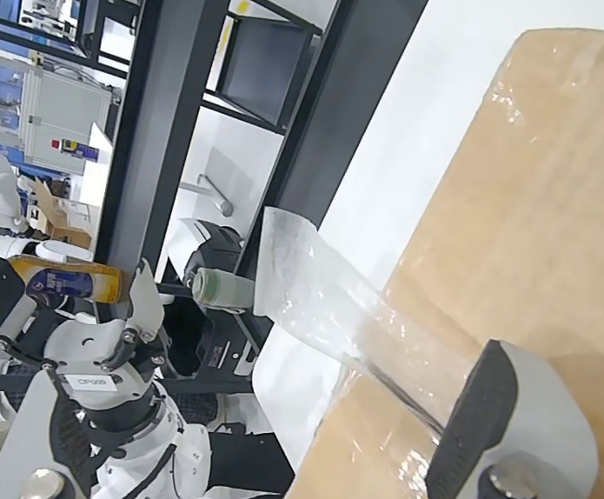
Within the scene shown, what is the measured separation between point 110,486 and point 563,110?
0.378 meters

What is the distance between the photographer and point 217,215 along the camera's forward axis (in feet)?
6.276

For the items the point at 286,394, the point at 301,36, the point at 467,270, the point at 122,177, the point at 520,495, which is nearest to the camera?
the point at 520,495

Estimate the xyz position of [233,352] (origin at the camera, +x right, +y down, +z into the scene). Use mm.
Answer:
(-257, 387, 1441)

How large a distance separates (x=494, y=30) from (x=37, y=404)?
1.296ft

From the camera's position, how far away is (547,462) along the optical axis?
74 mm

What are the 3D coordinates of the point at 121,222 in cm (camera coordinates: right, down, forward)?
(-32.4, -3.7, 73.9)

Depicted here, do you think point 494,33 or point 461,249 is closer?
point 461,249

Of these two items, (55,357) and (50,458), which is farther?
(55,357)

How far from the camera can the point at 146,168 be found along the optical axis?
613 millimetres

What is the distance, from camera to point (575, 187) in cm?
11.7

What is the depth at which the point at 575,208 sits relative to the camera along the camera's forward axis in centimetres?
11.5

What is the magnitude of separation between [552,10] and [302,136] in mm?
677

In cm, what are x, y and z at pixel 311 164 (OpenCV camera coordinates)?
(1.2, -16.0, 91.3)

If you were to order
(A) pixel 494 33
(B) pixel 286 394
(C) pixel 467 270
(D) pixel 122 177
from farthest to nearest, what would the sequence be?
1. (D) pixel 122 177
2. (B) pixel 286 394
3. (A) pixel 494 33
4. (C) pixel 467 270

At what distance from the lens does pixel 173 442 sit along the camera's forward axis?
0.325 m

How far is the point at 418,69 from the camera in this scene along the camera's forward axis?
16.36 inches

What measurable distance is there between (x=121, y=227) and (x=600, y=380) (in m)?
0.749

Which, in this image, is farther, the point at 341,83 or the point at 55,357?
the point at 341,83

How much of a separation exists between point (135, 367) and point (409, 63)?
36.6 centimetres

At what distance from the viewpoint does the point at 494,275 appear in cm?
13.0

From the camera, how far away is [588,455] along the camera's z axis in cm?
7.3

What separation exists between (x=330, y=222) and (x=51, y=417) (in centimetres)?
40.5
